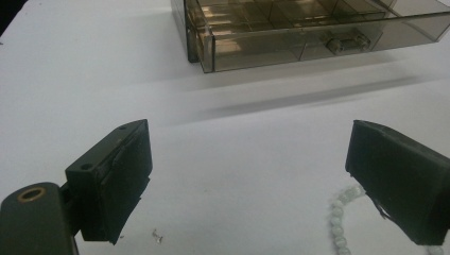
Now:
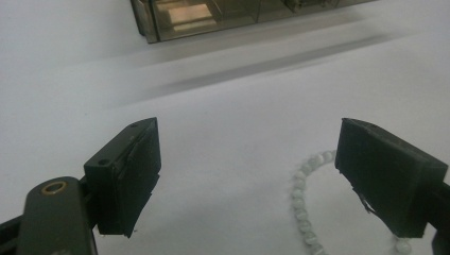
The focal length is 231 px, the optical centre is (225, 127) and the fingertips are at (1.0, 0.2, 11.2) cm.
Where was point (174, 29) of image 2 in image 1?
[228, 62]
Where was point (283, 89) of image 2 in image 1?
[320, 122]
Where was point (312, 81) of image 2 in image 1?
[347, 116]
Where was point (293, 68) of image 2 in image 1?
[328, 103]
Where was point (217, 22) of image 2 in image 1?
[262, 58]
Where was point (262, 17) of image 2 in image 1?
[304, 56]
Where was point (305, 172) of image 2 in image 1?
[343, 201]
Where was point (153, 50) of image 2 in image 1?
[201, 77]
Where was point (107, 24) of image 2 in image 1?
[159, 51]
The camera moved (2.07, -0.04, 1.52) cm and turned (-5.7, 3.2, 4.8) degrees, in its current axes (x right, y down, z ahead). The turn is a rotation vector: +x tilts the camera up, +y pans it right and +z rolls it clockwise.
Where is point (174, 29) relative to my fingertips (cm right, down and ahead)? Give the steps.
Same point in image 1: (228, 62)
Lens distortion: small
Without the rotation = (228, 62) rotated by (5.7, -3.2, -4.8) degrees = (208, 37)
Shift in x = 208 - 174 = 34 px
Pixels from centre = 208 - 225 = -17 px
Depth = (focal length * move right - pixels from centre * move ahead) / shift = (231 * 2.07 - (-17) * 1.52) / 34 = (478.17 - (-25.84)) / 34 = 504.01 / 34 = 14.8 cm
Right of the camera = (x - centre x) * depth / focal length = (174 - 225) * 14.8 / 231 = -3.3 cm
Down from the camera = (y - centre y) * depth / focal length = (29 - 127) * 14.8 / 231 = -6.3 cm
Offset = (right, down, depth) - fingertips = (-3.3, -6.3, 14.8) - (1.0, 0.2, 11.2) = (-4.3, -6.5, 3.6) cm
Would the fingertips close on that exact spot? no
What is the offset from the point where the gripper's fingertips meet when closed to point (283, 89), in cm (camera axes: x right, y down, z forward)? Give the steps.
Same point in image 1: (320, 122)
Lens distortion: small
Without the rotation = (320, 122) rotated by (5.7, -3.2, -4.8) degrees = (304, 92)
Shift in x = 304 - 283 = 21 px
Pixels from centre = 304 - 225 = 79 px
Depth = (focal length * move right - pixels from centre * move ahead) / shift = (231 * 2.07 - 79 * 1.52) / 21 = (478.17 - 120.08) / 21 = 358.09 / 21 = 17.1 cm
Right of the camera = (x - centre x) * depth / focal length = (283 - 225) * 17.1 / 231 = 4.3 cm
Down from the camera = (y - centre y) * depth / focal length = (89 - 127) * 17.1 / 231 = -2.8 cm
Offset = (right, down, depth) - fingertips = (4.3, -2.8, 17.1) - (1.0, 0.2, 11.2) = (3.3, -3.0, 5.9) cm
Would the fingertips close on that exact spot? no
